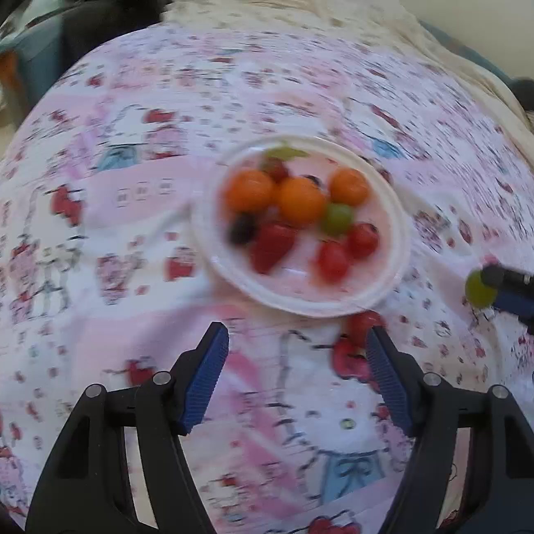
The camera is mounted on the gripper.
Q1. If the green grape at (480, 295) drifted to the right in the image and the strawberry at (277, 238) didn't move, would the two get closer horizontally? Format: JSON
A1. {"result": "no"}

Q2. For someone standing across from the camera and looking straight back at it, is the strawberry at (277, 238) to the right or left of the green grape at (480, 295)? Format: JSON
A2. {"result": "right"}

